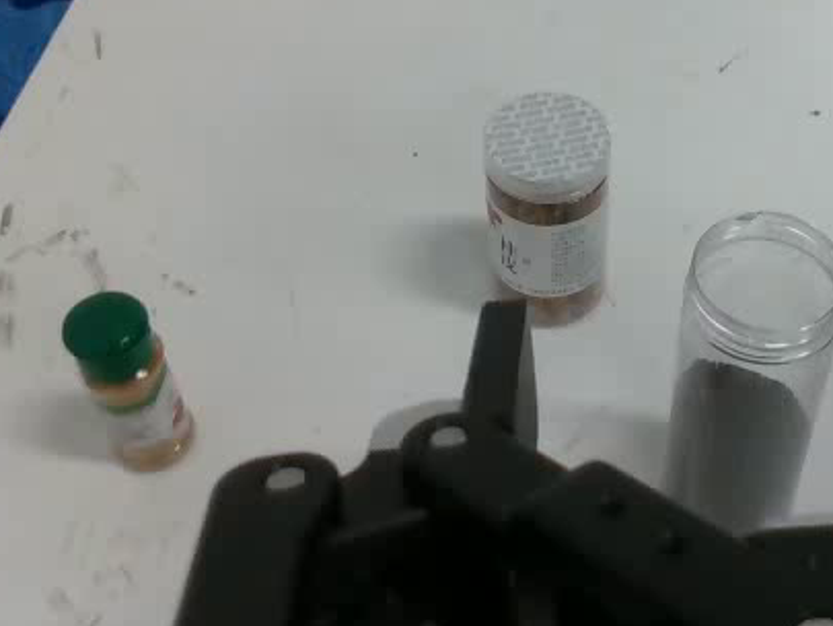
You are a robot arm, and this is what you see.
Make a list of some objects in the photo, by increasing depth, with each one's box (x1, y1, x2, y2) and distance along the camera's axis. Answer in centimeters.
green cap spice bottle: [62, 292, 193, 472]; 55.0 cm
jar with white lid: [483, 93, 611, 325]; 60.4 cm

